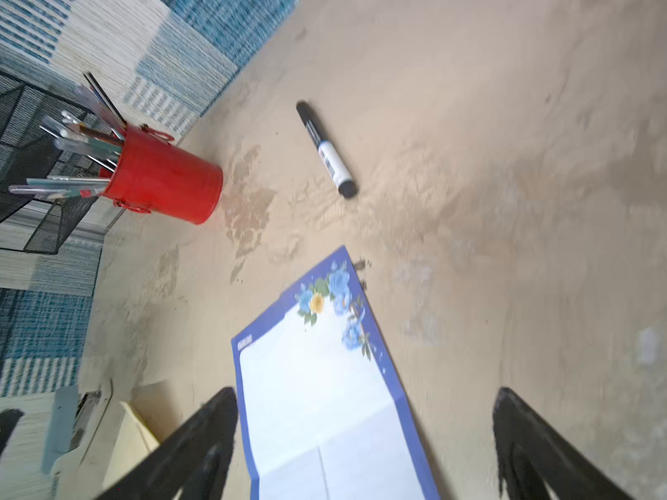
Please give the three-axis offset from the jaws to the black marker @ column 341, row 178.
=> Move 2.5 cm left, 2.6 cm up and 19.5 cm forward.
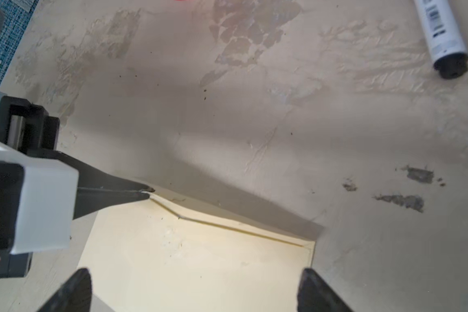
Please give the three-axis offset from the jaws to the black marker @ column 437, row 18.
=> Move 15.6 cm right, 6.9 cm up and 12.9 cm forward.
